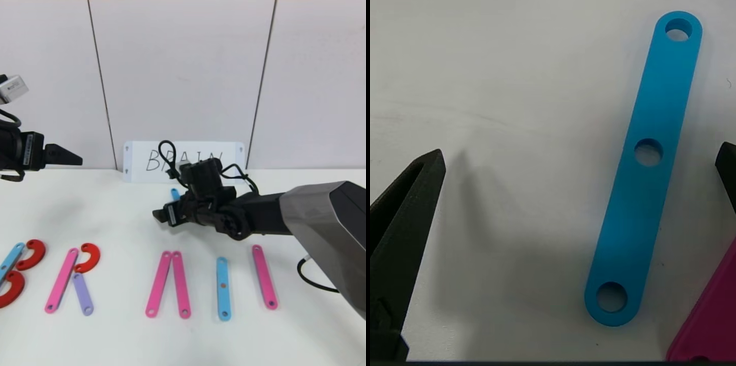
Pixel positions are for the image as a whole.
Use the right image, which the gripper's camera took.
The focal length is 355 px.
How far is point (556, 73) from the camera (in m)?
0.143
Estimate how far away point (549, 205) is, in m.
0.129
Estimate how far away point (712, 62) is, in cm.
13.7
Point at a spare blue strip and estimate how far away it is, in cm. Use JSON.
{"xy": [646, 176], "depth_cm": 12.1}
